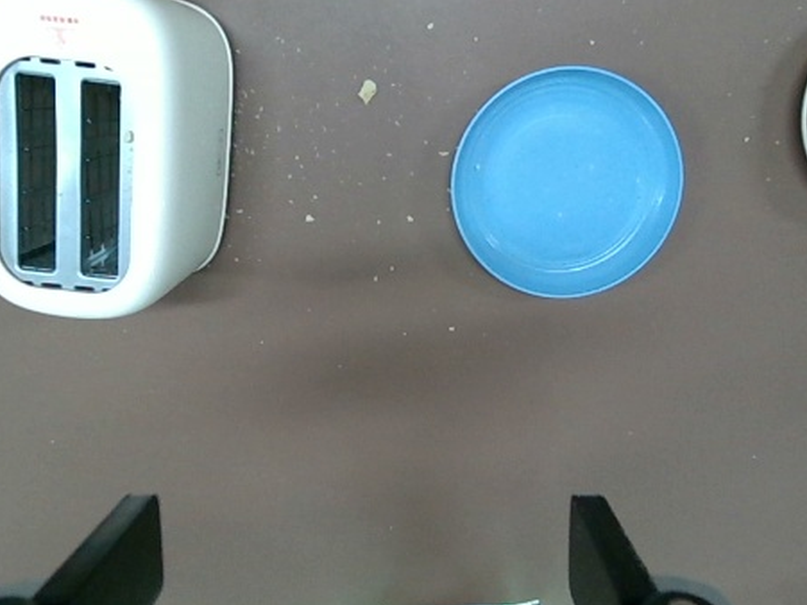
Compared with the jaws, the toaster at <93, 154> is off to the left.
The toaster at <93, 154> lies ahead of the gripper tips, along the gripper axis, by 30.8 cm.
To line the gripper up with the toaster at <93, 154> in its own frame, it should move 20.4 cm to the left and 9.8 cm up.
